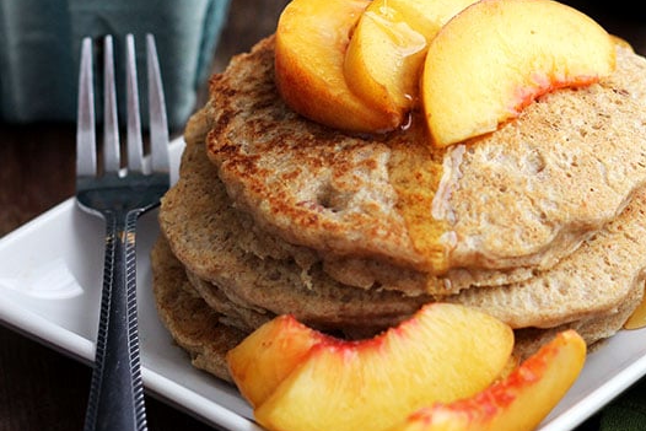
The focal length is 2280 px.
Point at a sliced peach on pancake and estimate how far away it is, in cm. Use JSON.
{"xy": [506, 63], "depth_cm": 55.3}
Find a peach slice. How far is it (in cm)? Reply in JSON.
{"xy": [385, 376], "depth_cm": 49.9}
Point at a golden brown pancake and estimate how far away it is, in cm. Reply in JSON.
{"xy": [415, 215], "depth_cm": 52.6}
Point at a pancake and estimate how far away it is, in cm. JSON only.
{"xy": [385, 306], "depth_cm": 52.4}
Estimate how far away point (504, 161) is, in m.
0.544
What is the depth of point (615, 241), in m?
0.546
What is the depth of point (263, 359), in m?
0.509
